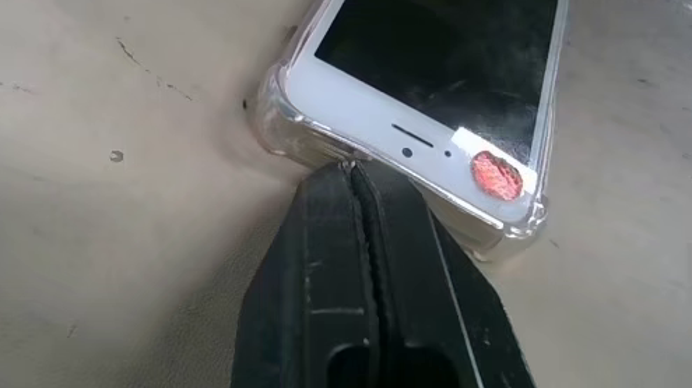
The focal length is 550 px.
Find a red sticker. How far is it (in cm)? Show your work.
Location: (499, 179)
Opposite edges: (471, 163), (521, 190)
Size in pixels = sqrt((521 - 471)^2 + (190 - 163)^2) = 57 px
Physical size ≈ 1.1 cm
Depth = focal length * physical size / size in pixels = 550 * 1.1 / 57 = 10.6 cm
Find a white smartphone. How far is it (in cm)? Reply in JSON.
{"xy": [424, 62], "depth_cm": 11.7}
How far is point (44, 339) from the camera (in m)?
0.078
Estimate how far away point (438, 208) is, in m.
0.105
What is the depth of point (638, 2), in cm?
19.0
